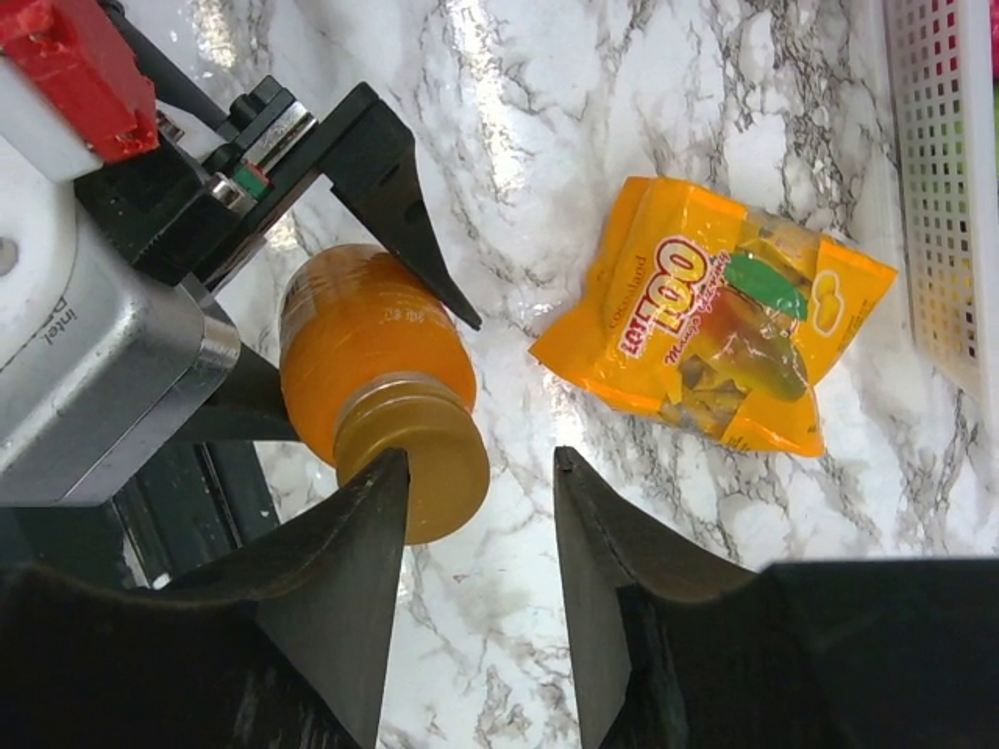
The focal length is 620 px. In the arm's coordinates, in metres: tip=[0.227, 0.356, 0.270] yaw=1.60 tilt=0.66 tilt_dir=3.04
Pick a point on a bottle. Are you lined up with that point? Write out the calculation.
Bottle: pixel (376, 367)
Going straight down, the gripper lands at: (476, 444)
Gap right in the picture: about -0.027 m
Gap up in the picture: about 0.017 m
Picture right, in the arm's axes = (cos(yaw), sin(yaw)) = (cos(1.60), sin(1.60)) = (-0.029, 1.000)
Picture up, in the arm's axes = (-sin(yaw), cos(yaw)) = (-1.000, -0.029)
Move = gap right * picture right + gap up * picture up = -0.027 * (-0.029, 1.000) + 0.017 * (-1.000, -0.029) = (-0.016, -0.027) m
Goal = tip + move = (0.227, 0.356) + (-0.016, -0.027) = (0.211, 0.329) m
Distance to move = sqrt((-0.016)^2 + (-0.027)^2) = 0.031 m
Lined up (within 0.02 m)? 0.031 >= 0.02, so no
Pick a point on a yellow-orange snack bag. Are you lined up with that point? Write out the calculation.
Yellow-orange snack bag: pixel (720, 308)
Going straight down, the gripper lands at: (476, 444)
Gap right in the picture: about 0.143 m
Gap up in the picture: about 0.016 m
Picture right, in the arm's axes = (cos(yaw), sin(yaw)) = (cos(1.60), sin(1.60)) = (-0.029, 1.000)
Picture up, in the arm's axes = (-sin(yaw), cos(yaw)) = (-1.000, -0.029)
Move = gap right * picture right + gap up * picture up = 0.143 * (-0.029, 1.000) + 0.016 * (-1.000, -0.029) = (-0.020, 0.143) m
Goal = tip + move = (0.227, 0.356) + (-0.020, 0.143) = (0.207, 0.499) m
Distance to move = sqrt((-0.020)^2 + 0.143^2) = 0.144 m
Lined up (within 0.02 m)? 0.144 >= 0.02, so no
